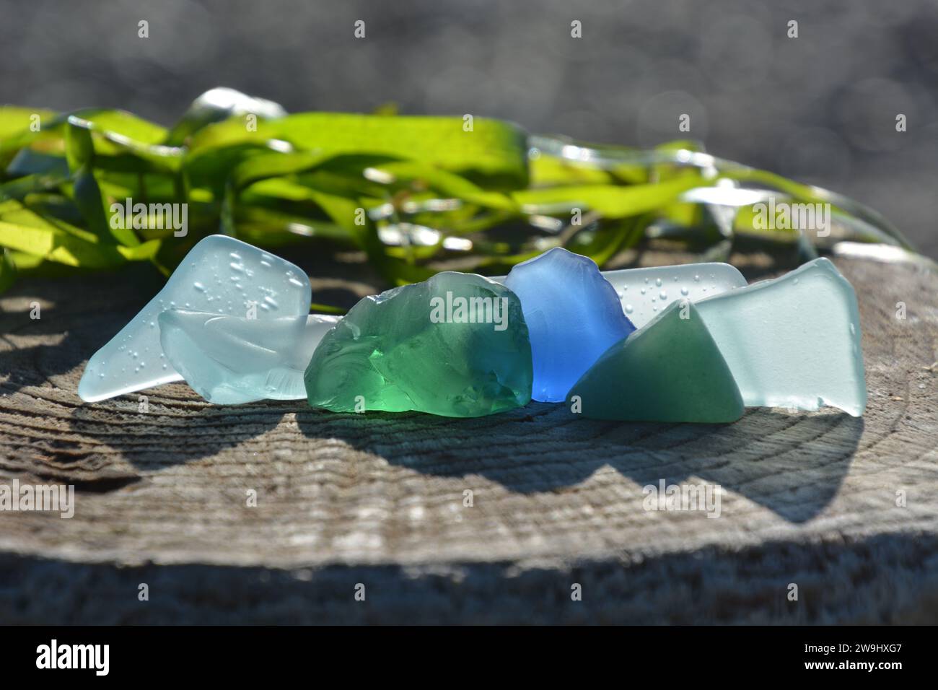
[request] Can you measure the green sea glass at pixel [426, 352] to the sea glass piece at pixel [666, 286]? Tell me briefly.
[reply] Roughly 4.1cm in a straight line.
[request] The green sea glass at pixel [426, 352] length? Tell me briefly.
[reply] Roughly 2.8cm at its longest.
[request] Quick question, how long is the clear glass shard at pixel [196, 289]? Tell me briefly.
[reply] Around 3.2cm long.
[request] How far from the teal sea glass at pixel [660, 374] is the clear glass shard at pixel [196, 289]? Answer in a sentence.
[reply] The distance is about 6.4cm.
